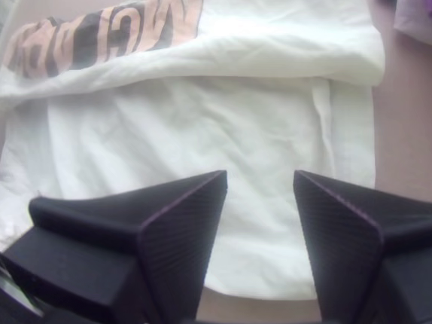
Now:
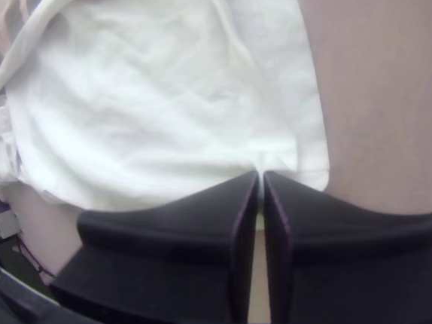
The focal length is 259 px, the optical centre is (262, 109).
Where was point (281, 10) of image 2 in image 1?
[362, 161]
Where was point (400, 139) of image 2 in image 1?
hidden
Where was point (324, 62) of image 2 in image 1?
hidden
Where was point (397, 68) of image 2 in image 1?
hidden
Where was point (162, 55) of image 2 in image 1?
[265, 163]
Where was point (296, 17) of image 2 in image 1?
[371, 168]
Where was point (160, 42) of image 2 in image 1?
[266, 153]
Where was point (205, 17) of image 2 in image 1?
[309, 148]
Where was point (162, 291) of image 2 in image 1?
on the gripper
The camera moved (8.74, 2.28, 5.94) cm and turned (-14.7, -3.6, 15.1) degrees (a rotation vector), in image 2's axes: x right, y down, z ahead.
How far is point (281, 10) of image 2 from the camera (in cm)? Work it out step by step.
Match in image 1: (362, 161)
Lens distortion: too large to triangulate
Estimated depth ≈ 13.8 cm
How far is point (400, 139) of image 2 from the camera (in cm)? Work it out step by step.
Match in image 1: hidden, so can't triangulate
Estimated depth ≈ 12.8 cm
